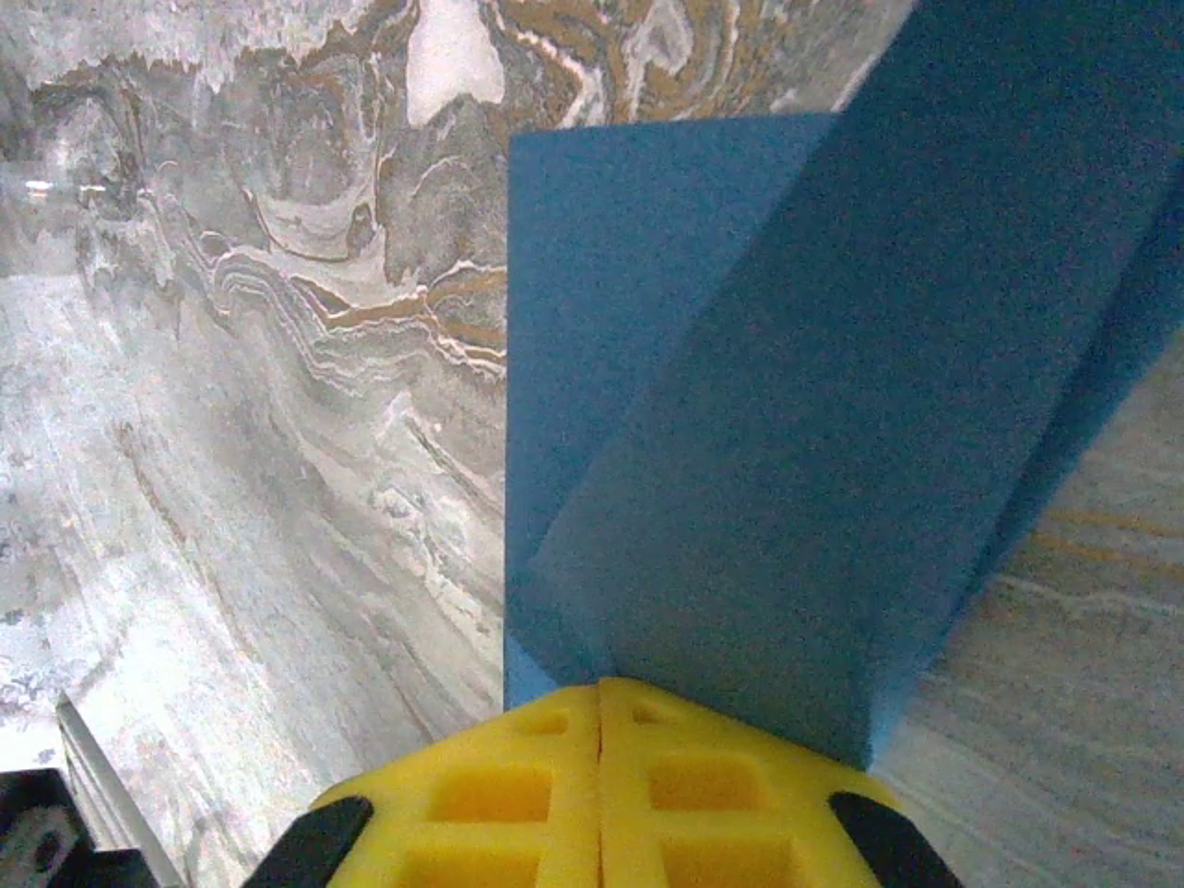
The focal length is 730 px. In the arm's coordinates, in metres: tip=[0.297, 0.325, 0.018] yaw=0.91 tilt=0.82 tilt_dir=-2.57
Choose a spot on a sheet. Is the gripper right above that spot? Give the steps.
Sheet: pixel (777, 426)
Spot straight below the gripper: (615, 710)
Offset right in the image ≈ 0.024 m
Offset up in the image ≈ 0.041 m
Image right, in the arm's axes = (cos(yaw), sin(yaw)) = (cos(0.91), sin(0.91)) = (0.614, 0.790)
Image up, in the arm's axes = (-sin(yaw), cos(yaw)) = (-0.790, 0.614)
Move = offset right × image right + offset up × image up = 0.024 × (0.614, 0.790) + 0.041 × (-0.790, 0.614) = (-0.018, 0.044) m
Target = tip + move = (0.297, 0.325) + (-0.018, 0.044) = (0.279, 0.369) m
Distance to move = √((-0.018)² + 0.044²) = 0.048 m
Lined up (within 0.02 m)? 0.048 ≥ 0.02, so no
